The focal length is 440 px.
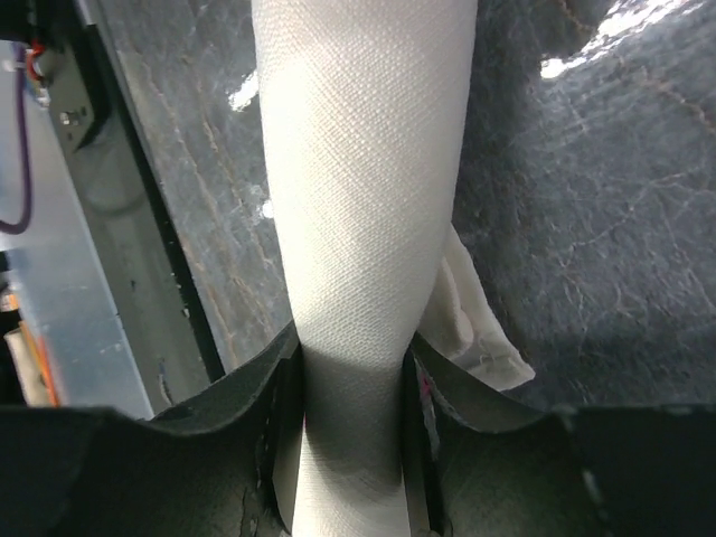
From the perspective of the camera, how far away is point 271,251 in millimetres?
193

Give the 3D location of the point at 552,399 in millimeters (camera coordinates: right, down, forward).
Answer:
(55, 36, 122)

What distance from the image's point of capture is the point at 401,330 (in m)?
0.105

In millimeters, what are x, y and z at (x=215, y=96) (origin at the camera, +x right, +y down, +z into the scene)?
(-62, -77, 193)

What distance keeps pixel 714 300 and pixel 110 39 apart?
0.301m

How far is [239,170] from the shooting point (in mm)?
195

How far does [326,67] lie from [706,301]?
0.095 m

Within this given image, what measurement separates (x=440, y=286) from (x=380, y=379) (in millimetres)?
34

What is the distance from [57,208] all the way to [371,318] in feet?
1.340

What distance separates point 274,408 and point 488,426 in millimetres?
42

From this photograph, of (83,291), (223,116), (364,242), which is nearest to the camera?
(364,242)

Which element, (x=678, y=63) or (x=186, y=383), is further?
(x=186, y=383)

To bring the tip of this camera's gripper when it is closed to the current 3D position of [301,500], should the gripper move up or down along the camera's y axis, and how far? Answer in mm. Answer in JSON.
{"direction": "down", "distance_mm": 44}

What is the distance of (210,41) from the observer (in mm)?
185

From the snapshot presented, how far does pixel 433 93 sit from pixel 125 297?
12.21 inches

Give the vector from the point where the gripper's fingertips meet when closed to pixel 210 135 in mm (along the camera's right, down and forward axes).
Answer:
(-66, -83, 55)

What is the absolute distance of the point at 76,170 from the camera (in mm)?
334

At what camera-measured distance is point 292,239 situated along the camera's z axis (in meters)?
0.105

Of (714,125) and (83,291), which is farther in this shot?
(83,291)

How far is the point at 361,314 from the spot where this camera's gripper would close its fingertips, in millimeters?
49

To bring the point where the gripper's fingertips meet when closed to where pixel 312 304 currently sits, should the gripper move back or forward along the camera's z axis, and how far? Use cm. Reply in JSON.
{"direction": "back", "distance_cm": 4.4}

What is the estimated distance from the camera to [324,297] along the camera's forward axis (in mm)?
102

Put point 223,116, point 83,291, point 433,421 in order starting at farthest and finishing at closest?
point 83,291
point 223,116
point 433,421

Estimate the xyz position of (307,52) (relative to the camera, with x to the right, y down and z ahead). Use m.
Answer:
(-0.010, -0.046, 0.092)

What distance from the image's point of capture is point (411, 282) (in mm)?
101

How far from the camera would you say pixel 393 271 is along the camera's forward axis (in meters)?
0.098
